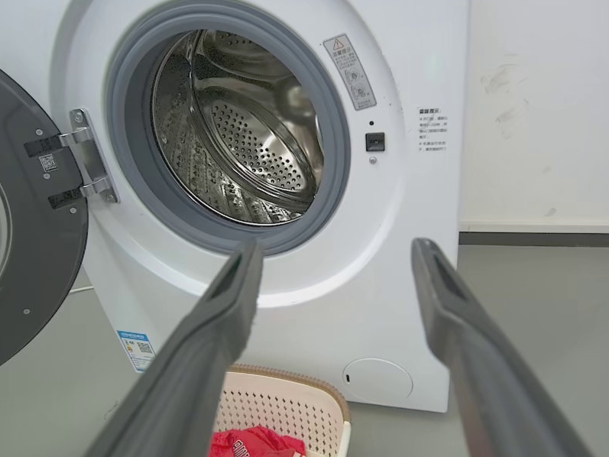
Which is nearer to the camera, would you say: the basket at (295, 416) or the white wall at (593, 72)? The basket.
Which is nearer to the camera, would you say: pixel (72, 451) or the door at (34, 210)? The door at (34, 210).
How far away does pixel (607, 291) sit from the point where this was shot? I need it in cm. 82.8 cm.
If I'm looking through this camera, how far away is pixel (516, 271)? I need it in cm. 94.6 cm.
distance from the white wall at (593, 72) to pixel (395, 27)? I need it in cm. 73.9 cm.
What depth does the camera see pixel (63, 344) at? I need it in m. 0.977 m.
